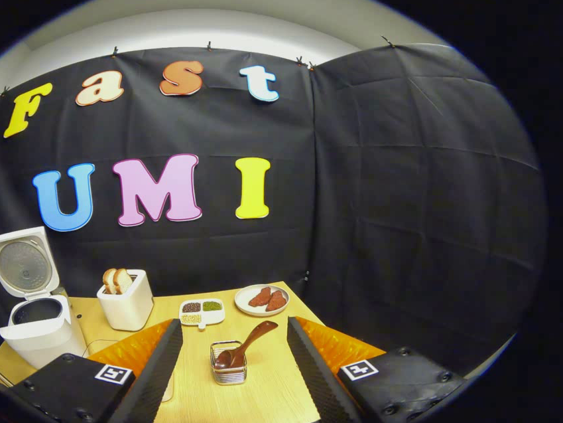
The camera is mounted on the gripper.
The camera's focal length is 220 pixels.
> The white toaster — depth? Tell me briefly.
Approximately 42.6 cm.
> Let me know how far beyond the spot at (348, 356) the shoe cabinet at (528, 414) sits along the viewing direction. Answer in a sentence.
I'd need a view that shows the shoe cabinet, and this one doesn't.
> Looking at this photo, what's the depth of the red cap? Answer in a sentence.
This image doesn't seem to have a red cap in it.
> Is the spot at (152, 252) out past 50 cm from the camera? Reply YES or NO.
YES
